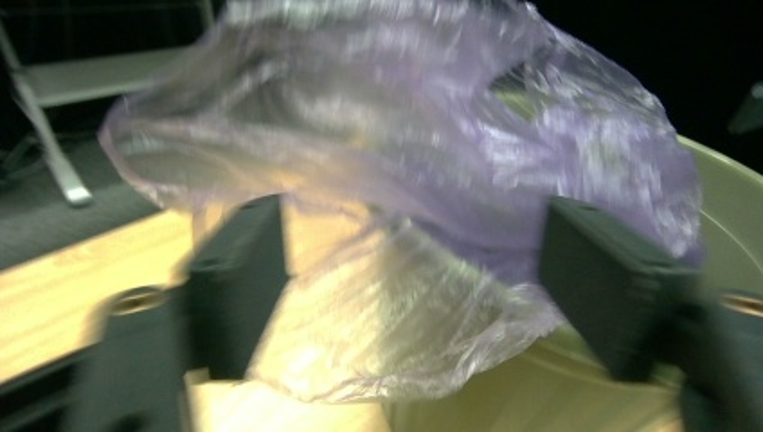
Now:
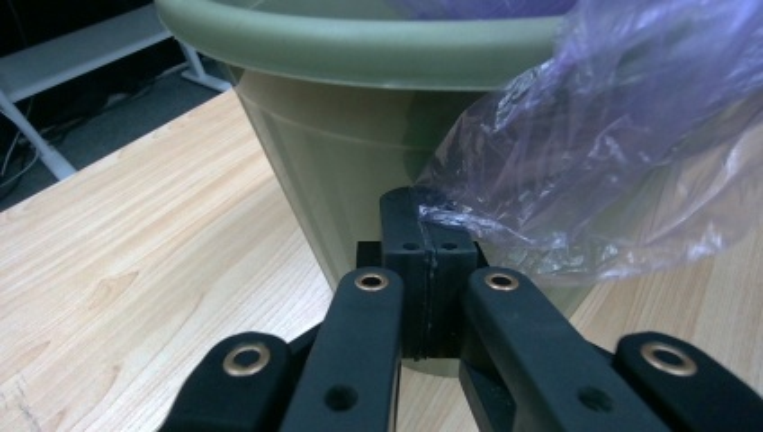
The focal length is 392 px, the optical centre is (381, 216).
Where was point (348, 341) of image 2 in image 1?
on the gripper
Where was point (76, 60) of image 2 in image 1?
[112, 80]
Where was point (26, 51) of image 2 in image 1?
[68, 64]
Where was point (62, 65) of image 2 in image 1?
[97, 82]
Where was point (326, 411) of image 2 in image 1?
on the gripper
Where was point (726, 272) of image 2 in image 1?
out of view
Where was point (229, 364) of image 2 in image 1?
on the gripper
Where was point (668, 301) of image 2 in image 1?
out of view
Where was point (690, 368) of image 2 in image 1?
on the gripper
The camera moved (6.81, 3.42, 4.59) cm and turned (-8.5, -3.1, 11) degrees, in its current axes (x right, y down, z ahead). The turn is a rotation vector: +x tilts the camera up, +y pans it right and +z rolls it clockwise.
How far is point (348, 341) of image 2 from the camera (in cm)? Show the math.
Match in image 1: it moves with the camera, so can't triangulate
Depth ≈ 6.0 cm
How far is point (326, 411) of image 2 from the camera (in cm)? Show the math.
Match in image 1: it moves with the camera, so can't triangulate
Depth ≈ 4.8 cm
